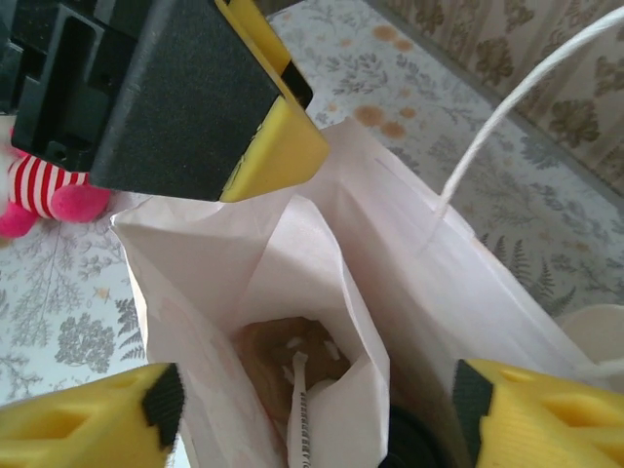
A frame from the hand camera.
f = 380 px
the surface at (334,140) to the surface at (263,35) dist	2.4 inches
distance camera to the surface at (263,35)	7.1 inches
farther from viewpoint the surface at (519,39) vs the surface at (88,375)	the surface at (519,39)
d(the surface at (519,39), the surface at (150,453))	23.4 inches
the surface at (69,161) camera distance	4.1 inches
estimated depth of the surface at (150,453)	3.0 inches
